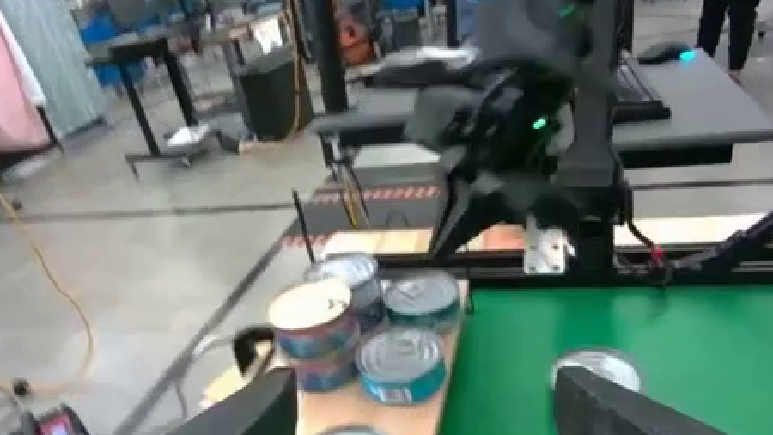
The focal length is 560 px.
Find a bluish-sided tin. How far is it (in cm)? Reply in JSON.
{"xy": [401, 361], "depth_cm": 52.7}
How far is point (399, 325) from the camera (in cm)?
57.5
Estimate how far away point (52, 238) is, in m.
3.592
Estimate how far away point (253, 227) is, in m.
3.164
